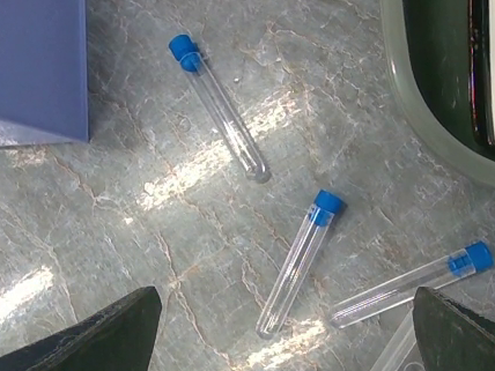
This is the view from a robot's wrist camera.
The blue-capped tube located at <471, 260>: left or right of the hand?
right
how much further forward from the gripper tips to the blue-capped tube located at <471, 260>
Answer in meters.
0.050 m
